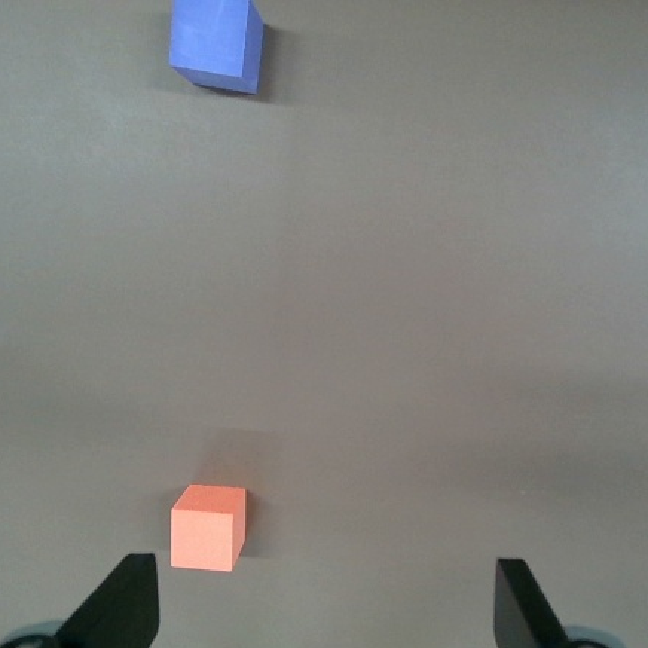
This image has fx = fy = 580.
Q1. If the purple block at (216,43) were slid to the orange block at (210,528), which way would it move in the image, down or up?
A1. down

Q2. With the gripper fingers opening to 3.8 cm, is the orange block at (210,528) narrow enough to fit between them? (Y/N)
A2. N

Q3. Assuming the camera doesn't move, which way should the orange block at (210,528) be pushed sideways so it sits in the horizontal centre of the image?
A3. right

